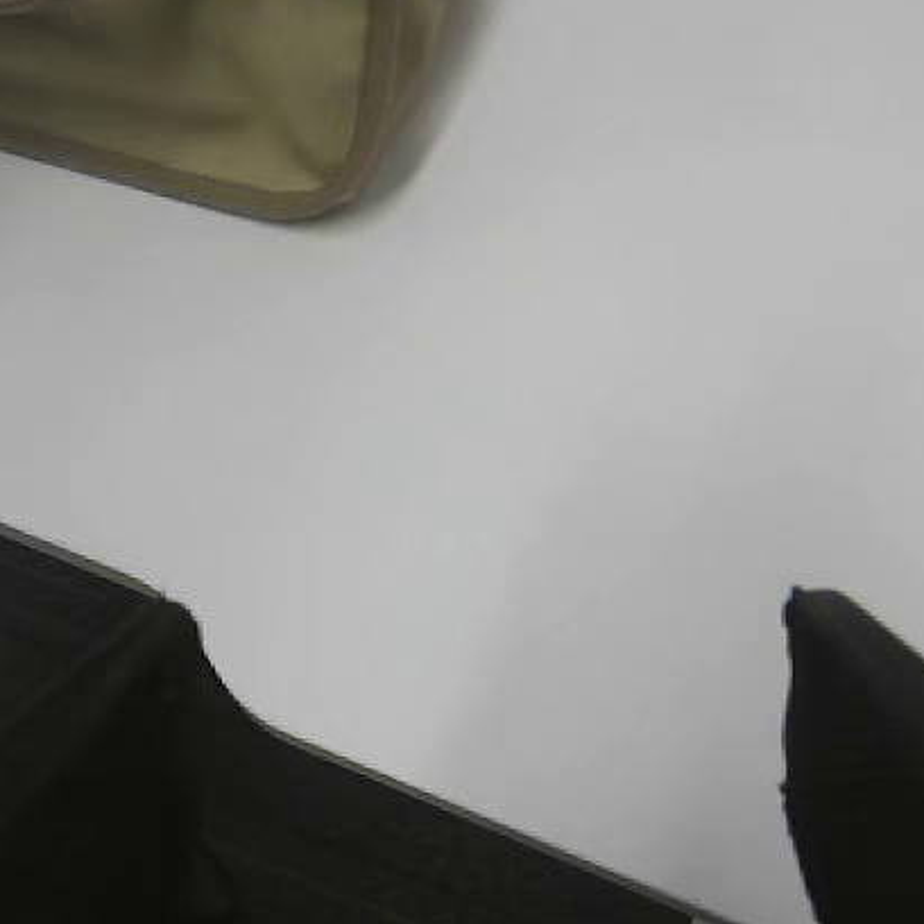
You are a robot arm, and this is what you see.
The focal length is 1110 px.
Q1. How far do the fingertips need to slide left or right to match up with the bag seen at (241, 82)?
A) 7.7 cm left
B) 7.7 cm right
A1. A)

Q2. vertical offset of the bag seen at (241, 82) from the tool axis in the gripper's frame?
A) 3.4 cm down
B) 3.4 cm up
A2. B)

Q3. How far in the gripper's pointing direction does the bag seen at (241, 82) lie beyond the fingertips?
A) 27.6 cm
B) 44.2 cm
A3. A)

